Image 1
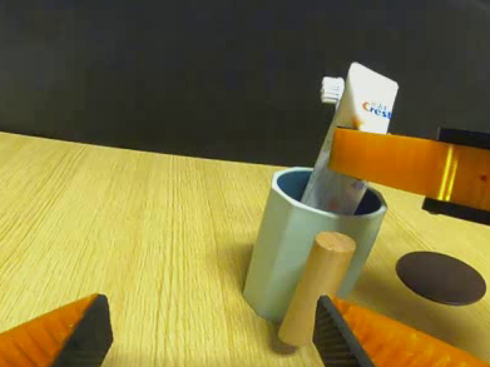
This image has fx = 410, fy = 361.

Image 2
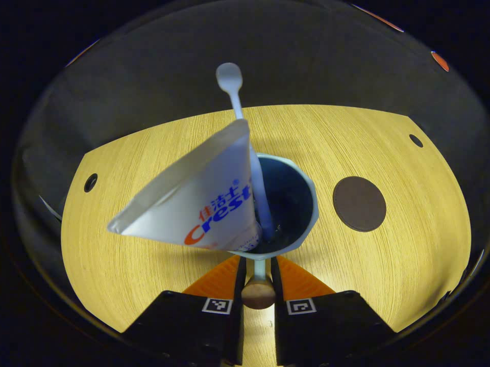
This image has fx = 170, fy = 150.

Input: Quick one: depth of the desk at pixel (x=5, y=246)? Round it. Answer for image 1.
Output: 29 centimetres
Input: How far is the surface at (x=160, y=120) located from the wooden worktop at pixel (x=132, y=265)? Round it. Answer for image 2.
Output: 42 centimetres
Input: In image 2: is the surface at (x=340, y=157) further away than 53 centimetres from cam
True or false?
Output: false
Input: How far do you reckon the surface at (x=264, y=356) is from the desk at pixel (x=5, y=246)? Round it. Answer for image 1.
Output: 22 centimetres
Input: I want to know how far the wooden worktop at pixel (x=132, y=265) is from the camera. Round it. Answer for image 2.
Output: 23 centimetres
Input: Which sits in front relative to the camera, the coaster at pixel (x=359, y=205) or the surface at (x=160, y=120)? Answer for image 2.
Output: the coaster at pixel (x=359, y=205)
